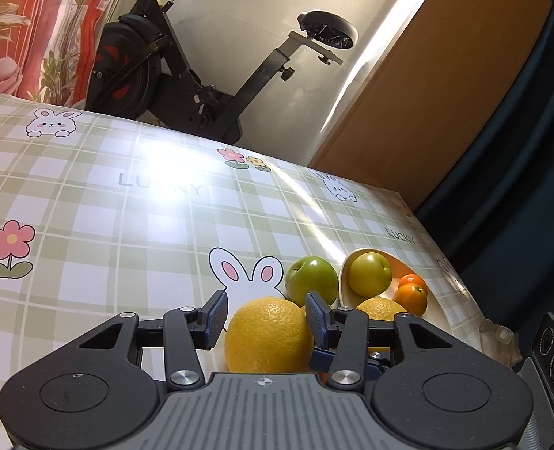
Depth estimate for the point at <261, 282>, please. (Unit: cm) around 23.1 centimetres
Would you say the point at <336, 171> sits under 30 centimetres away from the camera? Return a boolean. false
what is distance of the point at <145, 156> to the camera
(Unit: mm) around 277 millimetres
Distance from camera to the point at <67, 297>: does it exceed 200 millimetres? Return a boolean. false
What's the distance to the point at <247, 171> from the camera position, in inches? around 14.1 inches
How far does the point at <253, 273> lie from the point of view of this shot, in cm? around 23.4 centimetres
